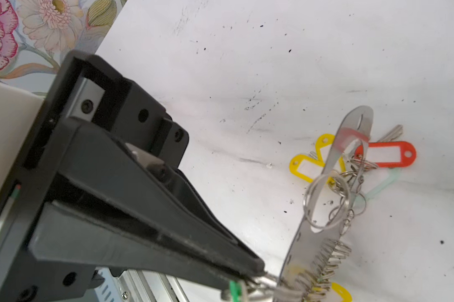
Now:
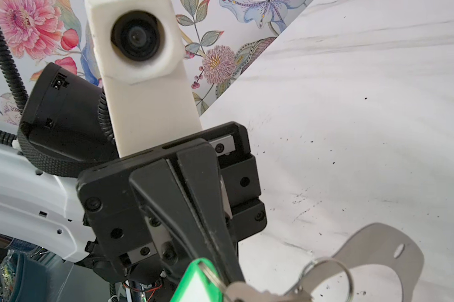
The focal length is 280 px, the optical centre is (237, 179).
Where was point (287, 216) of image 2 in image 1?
[240, 127]
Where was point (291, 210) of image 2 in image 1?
[244, 119]
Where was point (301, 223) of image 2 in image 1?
[257, 132]
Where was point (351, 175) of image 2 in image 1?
[312, 63]
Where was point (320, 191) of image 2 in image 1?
[276, 90]
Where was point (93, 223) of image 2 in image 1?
moved
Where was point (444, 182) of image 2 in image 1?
[423, 57]
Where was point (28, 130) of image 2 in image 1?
moved
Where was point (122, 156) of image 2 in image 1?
moved
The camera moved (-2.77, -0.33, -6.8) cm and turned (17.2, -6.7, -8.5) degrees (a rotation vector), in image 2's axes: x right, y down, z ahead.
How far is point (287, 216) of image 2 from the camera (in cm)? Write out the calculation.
Match in image 1: (240, 127)
Lens distortion: small
Corrected for the turn = (240, 127) rotated by (-17.2, 6.7, 8.5) degrees = (274, 215)
Parallax in x = 274 - 287 = -13 px
Pixels from centre = 274 - 237 = 37 px
Depth = (focal length * move right - pixels from centre * move ahead) / parallax = (280 * (-2.77) - 37 * (-6.8)) / (-13) = (-775.6 - (-251.6)) / (-13) = -524 / (-13) = 40.3 cm
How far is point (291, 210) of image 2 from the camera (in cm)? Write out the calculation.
Match in image 1: (244, 119)
Lens distortion: small
Corrected for the turn = (244, 119) rotated by (-17.2, 6.7, 8.5) degrees = (279, 208)
Parallax in x = 279 - 291 = -12 px
Pixels from centre = 279 - 237 = 42 px
Depth = (focal length * move right - pixels from centre * move ahead) / parallax = (280 * (-2.77) - 42 * (-6.8)) / (-12) = (-775.6 - (-285.6)) / (-12) = -490 / (-12) = 40.8 cm
